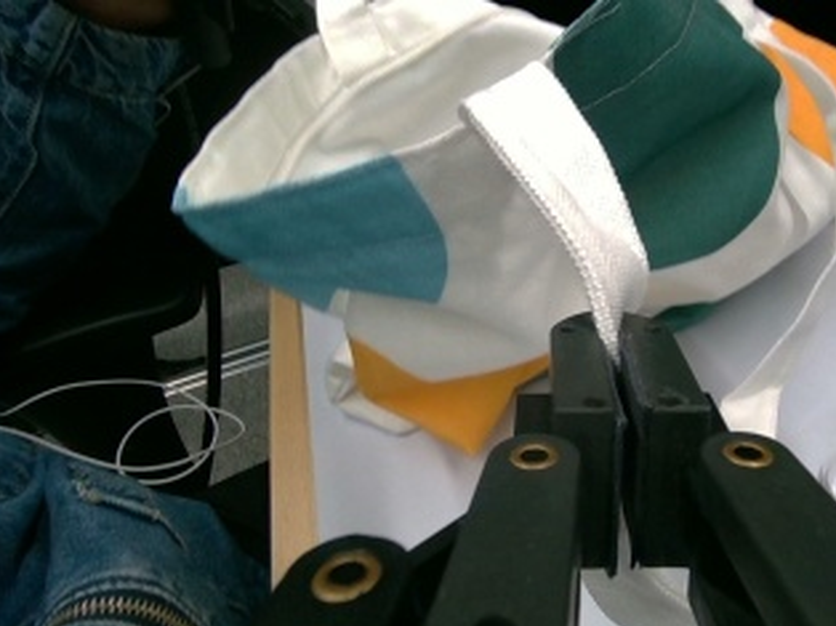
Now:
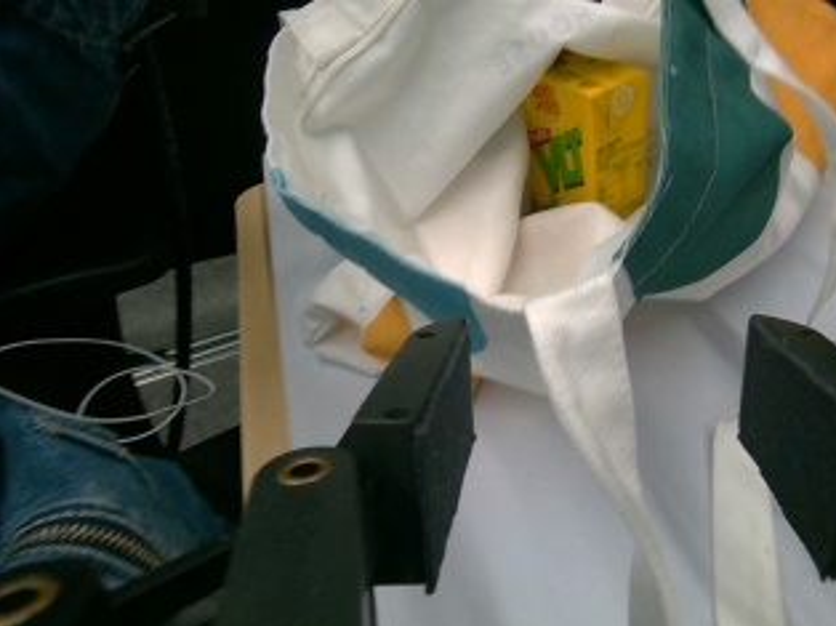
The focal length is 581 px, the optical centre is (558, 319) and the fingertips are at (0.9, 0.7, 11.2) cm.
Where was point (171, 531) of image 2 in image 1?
[202, 591]
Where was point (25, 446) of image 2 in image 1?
[67, 514]
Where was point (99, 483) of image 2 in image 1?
[135, 552]
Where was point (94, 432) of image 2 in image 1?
[130, 495]
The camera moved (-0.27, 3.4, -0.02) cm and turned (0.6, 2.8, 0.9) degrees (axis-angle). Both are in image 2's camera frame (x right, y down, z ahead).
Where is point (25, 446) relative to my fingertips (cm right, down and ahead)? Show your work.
Same point in image 1: (67, 514)
Lens distortion: small
With the camera's turn undone = (67, 514) rotated by (-0.6, -2.8, -0.9) degrees = (18, 538)
Parallax in y = 538 - 446 = 92 px
Pixels from centre = 538 - 319 = 219 px
Depth = (focal length * move down - pixels from centre * move ahead) / parallax = (581 * 3.4 - 219 * (-0.02)) / 92 = (1975.4 - (-4.38)) / 92 = 1979.78 / 92 = 21.5 cm
Right of the camera ~ -19.9 cm
Down from the camera ~ 4.7 cm
Offset = (right, down, depth) - fingertips = (-19.9, 4.7, 21.5) - (0.9, 0.7, 11.2) = (-20.8, 4.0, 10.3) cm
Is that point where the fingertips would close? no
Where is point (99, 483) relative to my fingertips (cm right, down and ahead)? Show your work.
Same point in image 1: (135, 552)
Lens distortion: small
With the camera's turn undone = (135, 552) rotated by (-0.6, -2.8, -0.9) degrees = (92, 575)
Parallax in y = 575 - 483 = 92 px
Pixels from centre = 575 - 319 = 256 px
Depth = (focal length * move down - pixels from centre * move ahead) / parallax = (581 * 3.4 - 256 * (-0.02)) / 92 = (1975.4 - (-5.12)) / 92 = 1980.52 / 92 = 21.5 cm
Right of the camera ~ -17.1 cm
Down from the camera ~ 6.2 cm
Offset = (right, down, depth) - fingertips = (-17.1, 6.2, 21.5) - (0.9, 0.7, 11.2) = (-18.0, 5.5, 10.3) cm
Is that point where the fingertips would close? no
